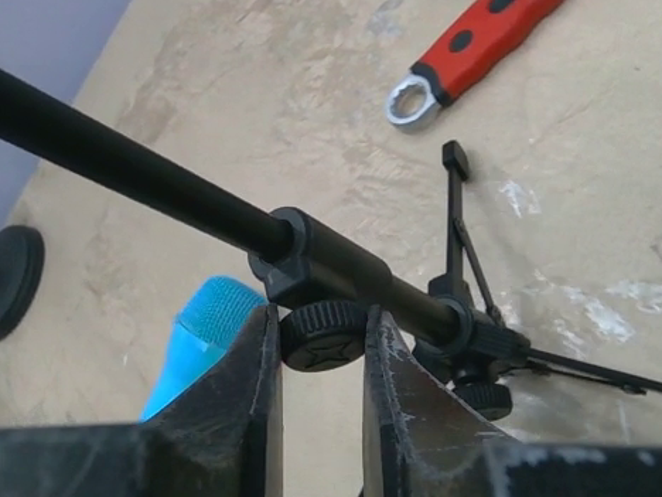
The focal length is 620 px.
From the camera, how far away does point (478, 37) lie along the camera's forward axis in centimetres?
31.5

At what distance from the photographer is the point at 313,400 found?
0.358ft

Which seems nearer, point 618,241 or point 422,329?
point 422,329

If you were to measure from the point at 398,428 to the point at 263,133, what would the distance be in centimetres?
35.8

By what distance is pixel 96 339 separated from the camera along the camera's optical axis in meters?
0.452

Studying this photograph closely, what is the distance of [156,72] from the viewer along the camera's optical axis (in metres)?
0.535

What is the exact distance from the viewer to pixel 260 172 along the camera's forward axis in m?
0.405

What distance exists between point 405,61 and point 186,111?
0.200 m

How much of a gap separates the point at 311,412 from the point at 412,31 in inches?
12.27

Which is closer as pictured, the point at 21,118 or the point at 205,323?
the point at 21,118

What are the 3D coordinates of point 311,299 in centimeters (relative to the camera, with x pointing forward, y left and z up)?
(14.9, 0.5, -1.2)

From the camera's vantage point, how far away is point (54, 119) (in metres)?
0.109

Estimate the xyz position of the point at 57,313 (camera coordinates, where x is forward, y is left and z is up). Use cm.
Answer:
(49.7, 22.2, -5.3)

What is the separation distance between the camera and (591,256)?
0.259 meters

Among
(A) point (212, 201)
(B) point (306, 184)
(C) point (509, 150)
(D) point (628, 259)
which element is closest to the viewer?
(A) point (212, 201)

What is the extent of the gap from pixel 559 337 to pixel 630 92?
0.377 feet

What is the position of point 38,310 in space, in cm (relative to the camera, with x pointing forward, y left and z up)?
(51.8, 24.8, -5.3)

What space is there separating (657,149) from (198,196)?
0.698ft

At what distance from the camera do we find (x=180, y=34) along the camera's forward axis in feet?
1.746

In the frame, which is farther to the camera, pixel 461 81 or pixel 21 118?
pixel 461 81

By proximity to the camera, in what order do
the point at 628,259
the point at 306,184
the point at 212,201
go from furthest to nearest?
1. the point at 306,184
2. the point at 628,259
3. the point at 212,201

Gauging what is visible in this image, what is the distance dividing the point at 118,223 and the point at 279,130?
167 mm

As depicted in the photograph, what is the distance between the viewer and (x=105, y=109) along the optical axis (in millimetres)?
568
